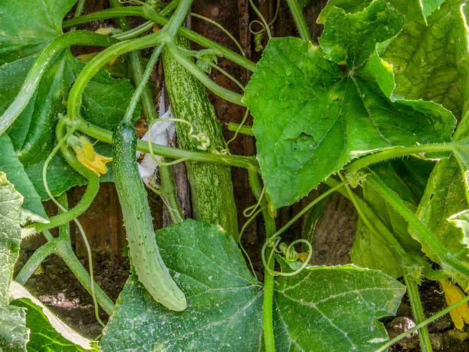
**How long is it, the yellow flower located at (453, 298)?**
5.2 centimetres

**How long is it, the thick vine stem located at (162, 22)?**
20.9 centimetres

**How long is it, the green cucumber located at (208, 124)?**
22.1 centimetres

**How long is it, the hairy stem located at (170, 149)?**
19.0 centimetres

**What width must the gripper clear to close on the green cucumber located at (208, 124)?**
4.7 centimetres

**Edge to edge, how wide is the hairy stem located at (170, 149)?**
1.0 centimetres

